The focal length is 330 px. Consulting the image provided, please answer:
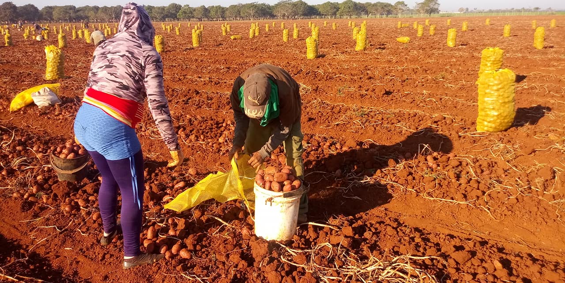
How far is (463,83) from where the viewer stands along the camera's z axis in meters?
7.70

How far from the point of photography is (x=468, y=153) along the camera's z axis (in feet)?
14.2

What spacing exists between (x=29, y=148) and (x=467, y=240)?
525 centimetres

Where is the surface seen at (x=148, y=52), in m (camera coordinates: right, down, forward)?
(-0.85, -0.56, 2.12)

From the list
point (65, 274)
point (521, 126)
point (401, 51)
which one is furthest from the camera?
point (401, 51)

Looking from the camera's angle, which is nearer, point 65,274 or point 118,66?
point 118,66

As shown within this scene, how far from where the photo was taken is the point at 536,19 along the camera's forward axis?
1674 inches

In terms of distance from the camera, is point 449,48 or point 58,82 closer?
point 58,82

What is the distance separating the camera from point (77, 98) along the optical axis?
23.0 feet

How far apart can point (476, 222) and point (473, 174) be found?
2.82 feet

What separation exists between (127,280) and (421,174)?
315 cm

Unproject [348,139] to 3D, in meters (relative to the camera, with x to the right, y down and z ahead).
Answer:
(0.96, -0.02, 4.86)

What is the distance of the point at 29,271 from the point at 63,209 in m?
0.86

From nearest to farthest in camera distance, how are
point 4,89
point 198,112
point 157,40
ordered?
point 198,112 → point 4,89 → point 157,40

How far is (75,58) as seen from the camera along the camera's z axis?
46.4 feet

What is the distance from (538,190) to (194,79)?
26.3 feet

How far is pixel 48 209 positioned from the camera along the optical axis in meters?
3.31

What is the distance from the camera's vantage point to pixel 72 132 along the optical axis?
5434 millimetres

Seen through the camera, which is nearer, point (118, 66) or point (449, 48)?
point (118, 66)

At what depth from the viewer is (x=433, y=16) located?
78.4 metres

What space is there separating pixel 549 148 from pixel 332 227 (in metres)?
3.22

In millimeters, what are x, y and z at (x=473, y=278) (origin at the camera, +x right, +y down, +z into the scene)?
(1360, 974, 2377)

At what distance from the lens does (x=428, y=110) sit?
241 inches
